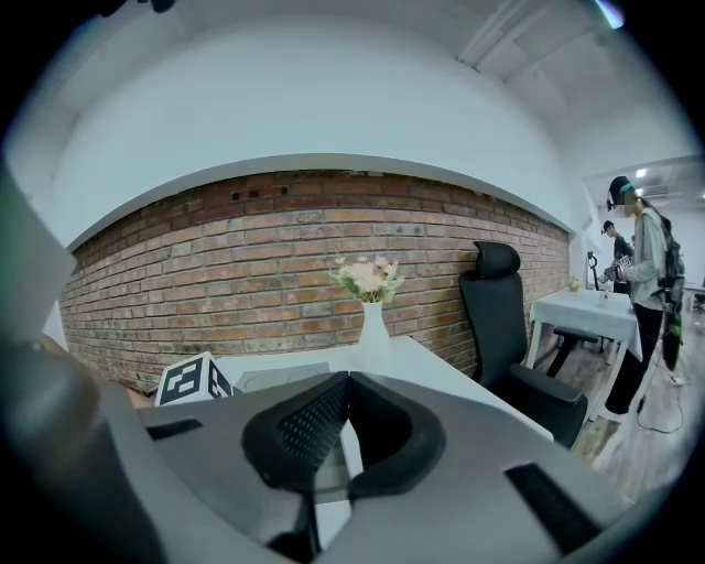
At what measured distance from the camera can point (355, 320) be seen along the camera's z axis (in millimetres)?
627

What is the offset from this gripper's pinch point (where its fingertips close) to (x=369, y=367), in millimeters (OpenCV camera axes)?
(56, 181, 342)

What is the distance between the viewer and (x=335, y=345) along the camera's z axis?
620mm

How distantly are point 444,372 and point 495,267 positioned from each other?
52.4 centimetres

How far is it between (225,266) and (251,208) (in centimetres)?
23.0

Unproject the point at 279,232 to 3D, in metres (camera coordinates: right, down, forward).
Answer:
(-0.259, -0.188, 0.549)

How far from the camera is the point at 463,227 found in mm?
692

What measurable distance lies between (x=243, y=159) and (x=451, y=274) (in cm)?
90.8

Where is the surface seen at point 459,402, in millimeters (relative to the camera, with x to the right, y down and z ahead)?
(51, 55, 61)

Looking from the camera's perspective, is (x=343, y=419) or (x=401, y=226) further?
(x=401, y=226)

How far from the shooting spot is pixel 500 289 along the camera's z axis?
61.7 cm

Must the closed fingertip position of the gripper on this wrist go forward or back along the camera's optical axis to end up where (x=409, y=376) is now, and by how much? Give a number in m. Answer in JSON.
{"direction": "forward", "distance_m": 0.298}

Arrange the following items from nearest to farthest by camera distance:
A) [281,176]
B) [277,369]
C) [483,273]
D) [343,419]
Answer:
[343,419] < [277,369] < [281,176] < [483,273]

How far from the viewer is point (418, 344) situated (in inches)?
22.79

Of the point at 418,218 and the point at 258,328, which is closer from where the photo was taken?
the point at 258,328

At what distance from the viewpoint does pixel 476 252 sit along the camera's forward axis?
0.72 metres

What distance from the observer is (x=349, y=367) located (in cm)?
48.0

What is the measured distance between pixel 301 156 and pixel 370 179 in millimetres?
282

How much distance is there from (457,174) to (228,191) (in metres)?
0.90

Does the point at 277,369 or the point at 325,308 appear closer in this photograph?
the point at 277,369

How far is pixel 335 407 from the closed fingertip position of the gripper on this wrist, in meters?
0.03

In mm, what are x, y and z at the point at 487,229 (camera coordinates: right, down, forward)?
(725, -303, 726)

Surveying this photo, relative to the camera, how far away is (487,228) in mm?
726

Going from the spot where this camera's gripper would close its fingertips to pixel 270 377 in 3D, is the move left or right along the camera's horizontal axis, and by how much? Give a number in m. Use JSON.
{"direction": "left", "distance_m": 0.197}

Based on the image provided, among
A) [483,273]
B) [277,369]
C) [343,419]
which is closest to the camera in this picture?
[343,419]

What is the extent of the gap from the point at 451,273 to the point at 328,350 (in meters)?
0.62

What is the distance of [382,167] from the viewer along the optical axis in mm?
527
